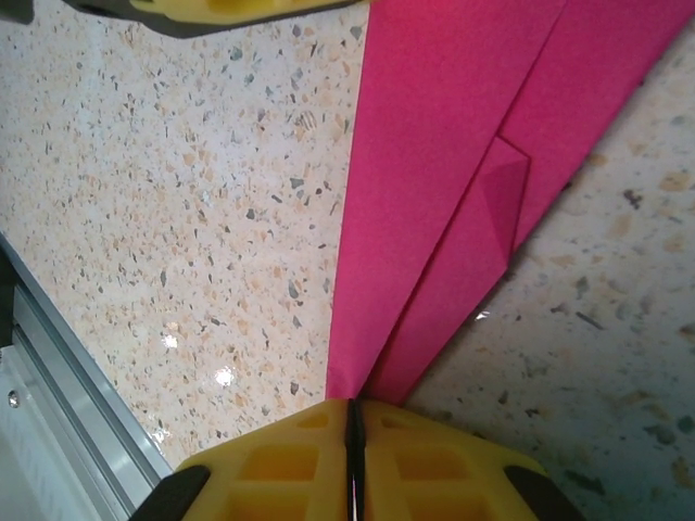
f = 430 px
Q1. What's the pink paper near <471, 257>'s width, in cm? No need to be exact. Just the number.
A1. 1

Q2. i need the depth for the pink paper near <471, 257>
(in cm) No need to be exact. Just the number.
A2. 7

